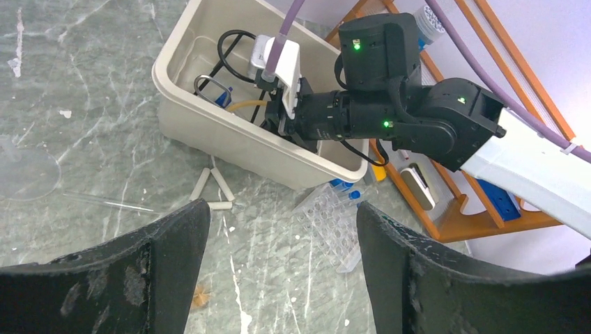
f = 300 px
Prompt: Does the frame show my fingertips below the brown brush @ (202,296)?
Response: No.

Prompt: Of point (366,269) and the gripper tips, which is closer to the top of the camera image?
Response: The gripper tips are closer to the top edge than point (366,269).

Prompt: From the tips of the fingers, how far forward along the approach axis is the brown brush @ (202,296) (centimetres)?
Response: That'd be 2.9 centimetres.

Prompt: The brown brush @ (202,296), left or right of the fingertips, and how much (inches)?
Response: It comes to 4.2 inches left.

